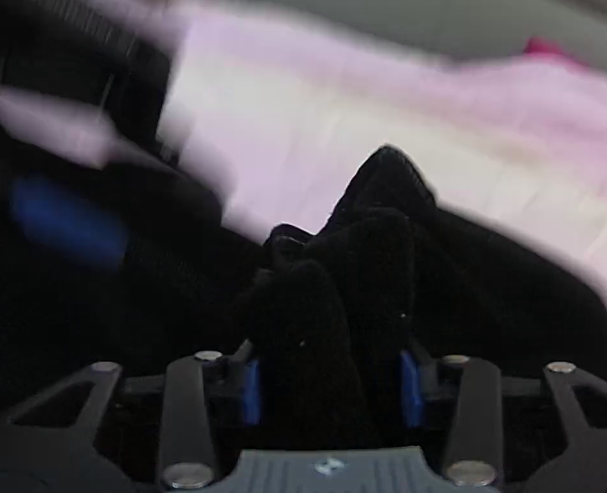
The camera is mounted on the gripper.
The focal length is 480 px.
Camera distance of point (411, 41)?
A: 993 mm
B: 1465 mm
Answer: A
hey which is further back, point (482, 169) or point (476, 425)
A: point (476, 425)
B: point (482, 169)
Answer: B
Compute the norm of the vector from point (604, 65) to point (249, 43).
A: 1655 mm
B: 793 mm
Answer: B
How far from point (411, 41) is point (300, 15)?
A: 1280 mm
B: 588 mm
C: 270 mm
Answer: C
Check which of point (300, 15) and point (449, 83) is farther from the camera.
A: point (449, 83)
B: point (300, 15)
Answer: B
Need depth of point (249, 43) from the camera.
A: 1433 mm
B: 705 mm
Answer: B
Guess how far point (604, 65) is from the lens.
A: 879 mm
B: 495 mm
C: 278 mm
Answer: A
